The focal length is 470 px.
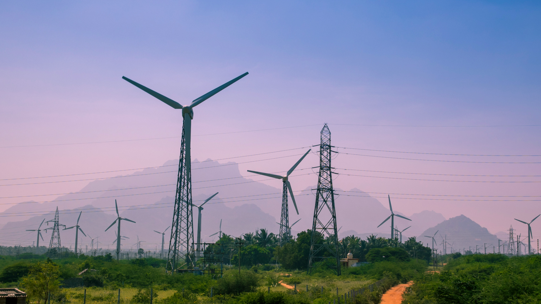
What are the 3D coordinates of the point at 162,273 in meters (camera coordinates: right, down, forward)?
(-15.81, 18.04, 72.69)

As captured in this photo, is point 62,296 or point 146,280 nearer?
point 62,296

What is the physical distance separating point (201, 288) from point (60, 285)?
21868 mm

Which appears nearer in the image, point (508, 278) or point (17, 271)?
point (508, 278)

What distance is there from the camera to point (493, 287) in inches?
1240

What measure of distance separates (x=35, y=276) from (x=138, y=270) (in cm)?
3438

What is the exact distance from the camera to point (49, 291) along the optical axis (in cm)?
4122

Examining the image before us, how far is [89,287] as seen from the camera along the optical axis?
65325 millimetres

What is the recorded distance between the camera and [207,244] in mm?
75845

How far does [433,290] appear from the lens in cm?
3682

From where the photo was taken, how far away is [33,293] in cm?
3909

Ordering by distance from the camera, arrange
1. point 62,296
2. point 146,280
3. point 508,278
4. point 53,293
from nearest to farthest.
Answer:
point 508,278
point 53,293
point 62,296
point 146,280

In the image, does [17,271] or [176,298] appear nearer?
[176,298]

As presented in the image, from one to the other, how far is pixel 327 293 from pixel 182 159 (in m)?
32.2

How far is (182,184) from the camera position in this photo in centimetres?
6725

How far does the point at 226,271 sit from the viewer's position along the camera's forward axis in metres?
71.2

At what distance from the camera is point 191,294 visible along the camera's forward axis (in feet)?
153

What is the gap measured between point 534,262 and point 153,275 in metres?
49.1

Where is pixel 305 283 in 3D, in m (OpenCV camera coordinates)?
(4.84, 17.65, 63.56)

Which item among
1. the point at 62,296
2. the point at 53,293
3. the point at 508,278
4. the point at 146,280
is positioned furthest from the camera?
the point at 146,280

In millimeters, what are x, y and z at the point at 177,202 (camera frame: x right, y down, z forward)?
(-12797, 7011, 67471)

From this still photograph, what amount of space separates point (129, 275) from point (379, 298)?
3833 centimetres

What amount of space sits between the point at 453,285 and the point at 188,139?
4396 centimetres
